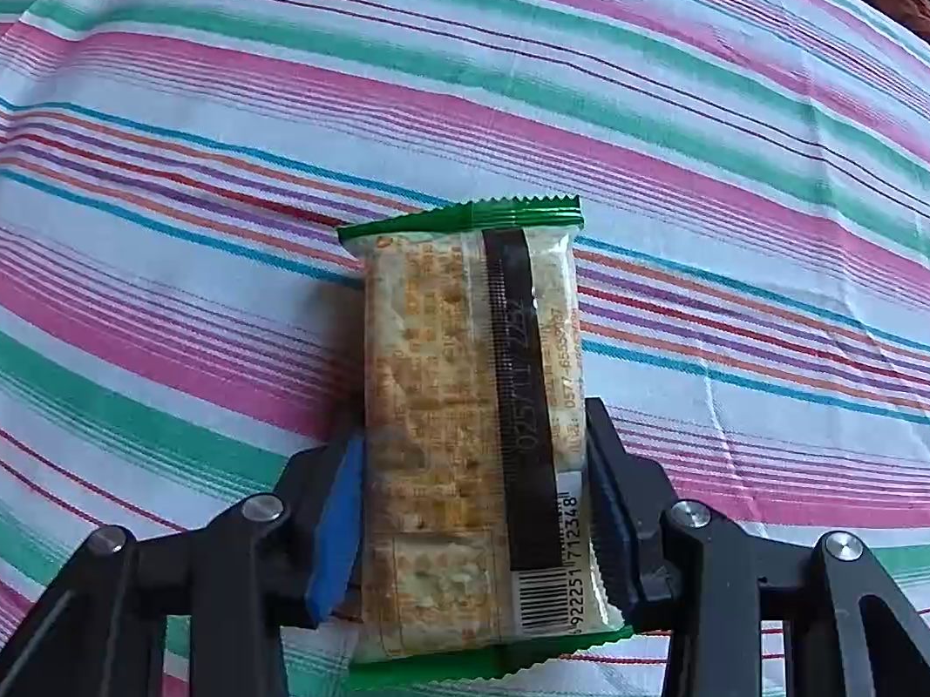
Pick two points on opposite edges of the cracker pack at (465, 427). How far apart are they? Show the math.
Physical size: about 4.3 cm
Endpoints: (365, 437), (584, 417)
Apparent size = sqrt((584 - 365)^2 + (437 - 417)^2) = 220 px
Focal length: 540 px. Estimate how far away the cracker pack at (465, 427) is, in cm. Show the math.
Depth = focal length * physical size / apparent size = 540 * 4.3 / 220 = 10.6 cm
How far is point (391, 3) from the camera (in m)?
0.182
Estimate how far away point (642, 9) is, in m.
0.203
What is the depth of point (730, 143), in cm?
17.7
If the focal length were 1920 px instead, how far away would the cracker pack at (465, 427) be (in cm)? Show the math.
Depth = focal length * physical size / apparent size = 1920 * 4.3 / 220 = 37.5 cm
